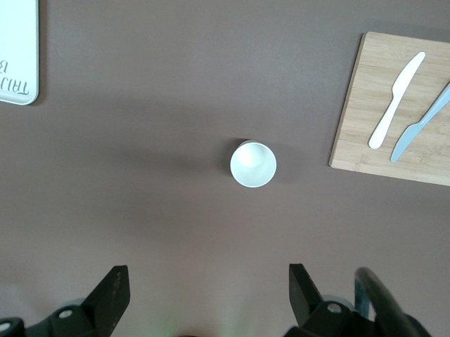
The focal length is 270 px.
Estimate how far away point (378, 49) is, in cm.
45.8
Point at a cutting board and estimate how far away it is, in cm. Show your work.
Location: (384, 54)
Opposite edges: (389, 176), (410, 37)
Apparent size = sqrt((410 - 389)**2 + (176 - 37)**2) = 141 px
Physical size ~ 24.3 cm
Distance from the camera = focal length * physical size / apparent size = 270 * 24.3 / 141 = 46.5 cm
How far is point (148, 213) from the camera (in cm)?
57.3
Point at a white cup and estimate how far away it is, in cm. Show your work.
Location: (254, 161)
Opposite edges: (243, 185), (263, 145)
Apparent size = sqrt((263 - 243)**2 + (185 - 145)**2) = 45 px
Physical size ~ 8.0 cm
Distance from the camera = focal length * physical size / apparent size = 270 * 8.0 / 45 = 48.0 cm
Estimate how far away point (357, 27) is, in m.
0.457
